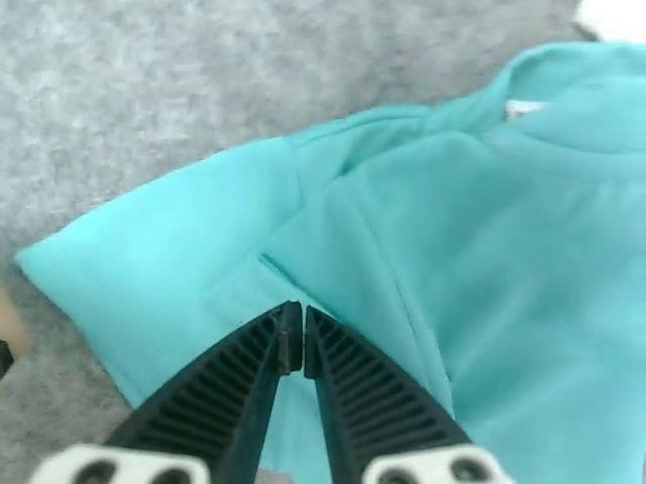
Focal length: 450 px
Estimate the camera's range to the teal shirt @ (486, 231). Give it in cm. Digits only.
14.3
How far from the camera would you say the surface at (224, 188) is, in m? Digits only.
0.153
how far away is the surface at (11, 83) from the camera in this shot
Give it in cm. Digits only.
14.2
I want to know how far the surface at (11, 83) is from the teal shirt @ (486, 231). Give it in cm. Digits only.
15.6
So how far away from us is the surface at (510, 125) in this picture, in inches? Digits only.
5.5
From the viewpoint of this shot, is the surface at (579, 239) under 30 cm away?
yes
